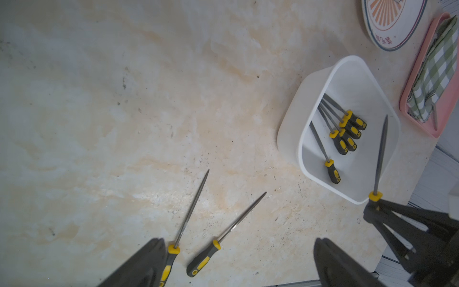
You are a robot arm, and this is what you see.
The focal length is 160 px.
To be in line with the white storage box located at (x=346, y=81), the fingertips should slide 17.7 cm right.
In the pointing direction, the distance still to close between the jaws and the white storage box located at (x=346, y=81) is 20.6 cm.
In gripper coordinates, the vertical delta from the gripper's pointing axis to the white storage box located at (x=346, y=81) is 6.4 cm up.
